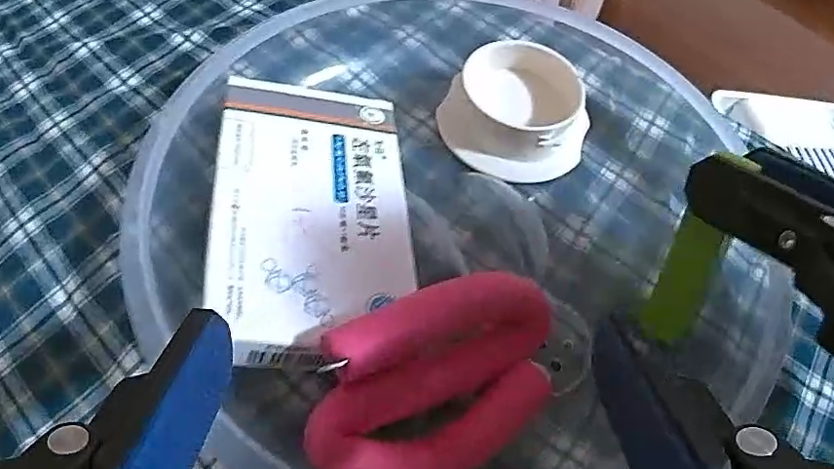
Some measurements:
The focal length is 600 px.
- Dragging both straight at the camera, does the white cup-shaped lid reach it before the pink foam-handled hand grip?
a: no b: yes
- a
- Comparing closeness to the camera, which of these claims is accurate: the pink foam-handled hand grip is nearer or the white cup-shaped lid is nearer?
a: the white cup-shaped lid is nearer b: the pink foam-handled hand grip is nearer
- b
